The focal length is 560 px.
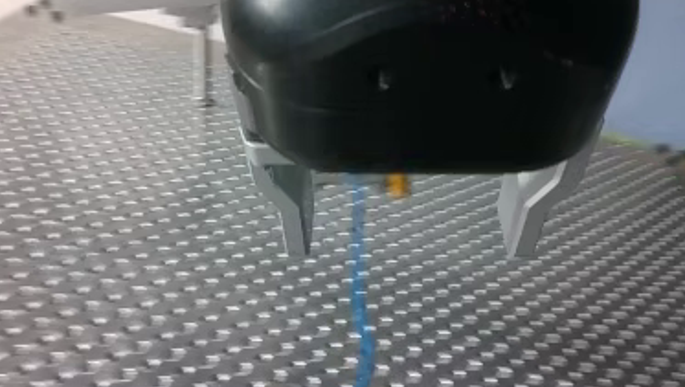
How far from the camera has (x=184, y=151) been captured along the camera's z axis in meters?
0.502

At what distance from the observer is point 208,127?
1.775 ft

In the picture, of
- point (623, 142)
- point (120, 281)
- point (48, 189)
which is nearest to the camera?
point (120, 281)

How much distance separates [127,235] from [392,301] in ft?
0.636

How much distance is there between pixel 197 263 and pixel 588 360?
28.0 cm

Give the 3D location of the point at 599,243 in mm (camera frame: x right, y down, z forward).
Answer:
(232, 45, 494)

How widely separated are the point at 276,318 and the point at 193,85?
0.333 metres

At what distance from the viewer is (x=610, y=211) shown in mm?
540

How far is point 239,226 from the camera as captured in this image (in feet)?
1.420

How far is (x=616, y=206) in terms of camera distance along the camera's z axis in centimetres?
55.1

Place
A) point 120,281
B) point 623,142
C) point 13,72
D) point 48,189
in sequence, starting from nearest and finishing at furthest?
point 120,281 < point 48,189 < point 13,72 < point 623,142

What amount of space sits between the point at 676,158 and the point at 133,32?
0.675 metres

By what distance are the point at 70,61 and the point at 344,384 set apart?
465 mm

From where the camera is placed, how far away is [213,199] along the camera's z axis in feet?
1.493

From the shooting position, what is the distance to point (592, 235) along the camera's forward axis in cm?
50.1

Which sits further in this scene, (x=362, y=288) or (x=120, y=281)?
(x=362, y=288)

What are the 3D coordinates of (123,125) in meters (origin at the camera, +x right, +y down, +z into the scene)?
(-0.197, -0.061, 0.518)

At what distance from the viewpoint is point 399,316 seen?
382mm

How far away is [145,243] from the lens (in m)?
0.401

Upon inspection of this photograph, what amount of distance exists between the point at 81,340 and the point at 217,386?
8.4cm

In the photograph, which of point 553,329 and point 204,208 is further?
point 204,208

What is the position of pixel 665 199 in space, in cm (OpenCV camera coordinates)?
(34.3, 0.6, 58.1)

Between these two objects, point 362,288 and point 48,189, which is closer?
point 362,288
